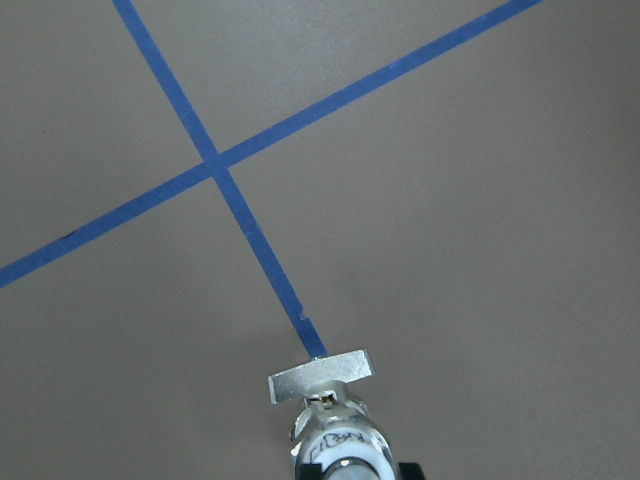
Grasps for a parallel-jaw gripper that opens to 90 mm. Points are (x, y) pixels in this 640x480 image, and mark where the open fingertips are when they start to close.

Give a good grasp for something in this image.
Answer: [[311, 333], [329, 400]]

